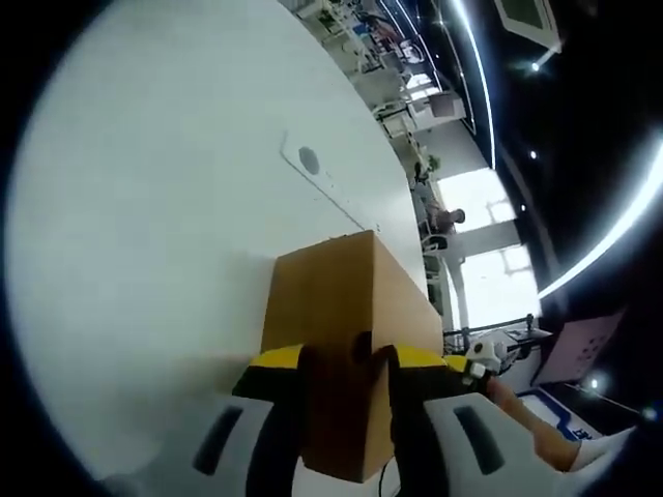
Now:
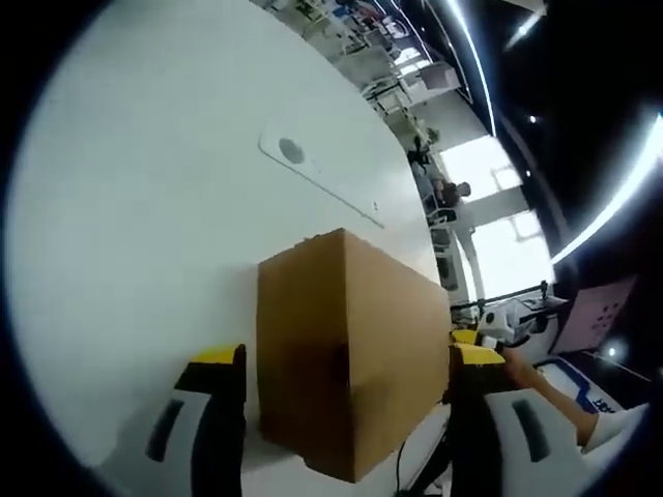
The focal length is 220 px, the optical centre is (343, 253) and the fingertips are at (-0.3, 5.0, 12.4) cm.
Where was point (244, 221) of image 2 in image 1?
[262, 219]
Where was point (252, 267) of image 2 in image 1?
[268, 261]
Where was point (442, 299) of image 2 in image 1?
[437, 319]
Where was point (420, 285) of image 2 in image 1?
[421, 301]
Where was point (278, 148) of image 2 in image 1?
[298, 156]
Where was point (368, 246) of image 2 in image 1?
[387, 252]
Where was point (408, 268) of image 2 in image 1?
[413, 282]
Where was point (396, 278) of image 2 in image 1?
[405, 288]
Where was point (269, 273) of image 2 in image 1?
[288, 268]
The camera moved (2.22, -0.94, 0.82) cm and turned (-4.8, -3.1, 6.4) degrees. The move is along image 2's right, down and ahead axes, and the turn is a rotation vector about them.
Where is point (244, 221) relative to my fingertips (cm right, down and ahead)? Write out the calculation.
Same point in image 1: (262, 219)
Lens distortion: too large to triangulate
Estimated depth: about 18.4 cm
Right of the camera: about -9.0 cm
Down from the camera: about -3.0 cm
From the fingertips = (right, down, depth) - fingertips = (-9.0, -3.0, 18.4) - (-0.3, 5.0, 12.4) = (-8.7, -8.0, 6.0) cm
Would the fingertips close on that exact spot? no
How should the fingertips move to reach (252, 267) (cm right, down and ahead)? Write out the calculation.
Same point in image 1: (268, 261)
Lens distortion: too large to triangulate
Estimated depth: about 17.7 cm
Right of the camera: about -7.8 cm
Down from the camera: about 1.2 cm
From the fingertips = (right, down, depth) - fingertips = (-7.8, 1.2, 17.7) - (-0.3, 5.0, 12.4) = (-7.5, -3.8, 5.3) cm
Would the fingertips close on that exact spot? no
